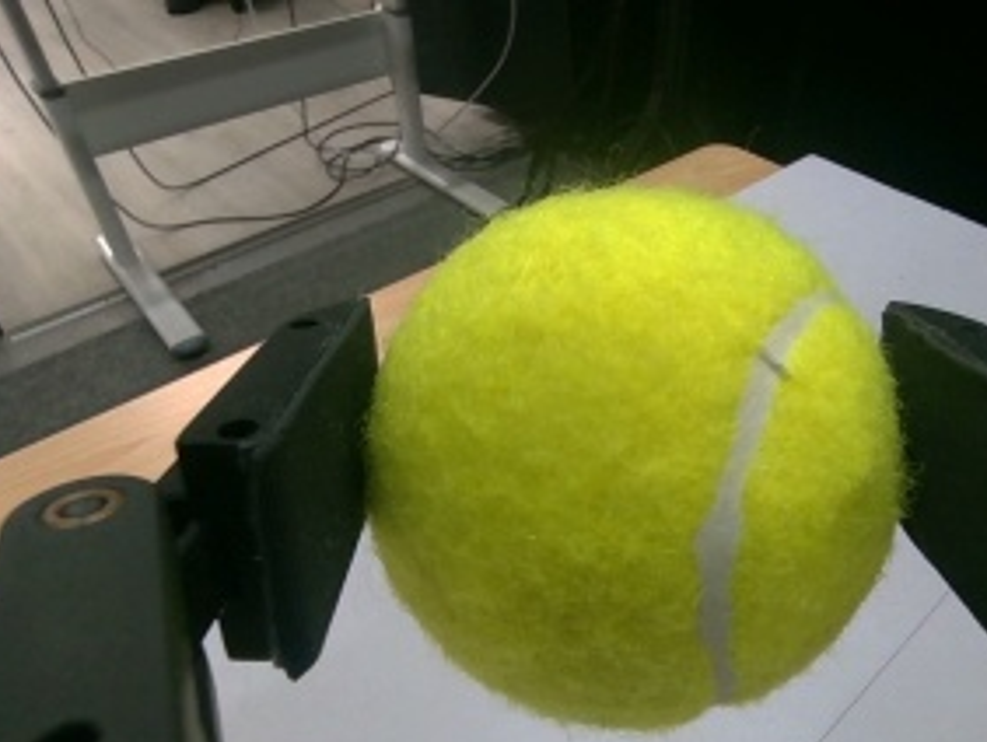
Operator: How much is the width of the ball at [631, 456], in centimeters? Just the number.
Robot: 6.8
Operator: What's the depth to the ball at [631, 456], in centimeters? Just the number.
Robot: 8.2
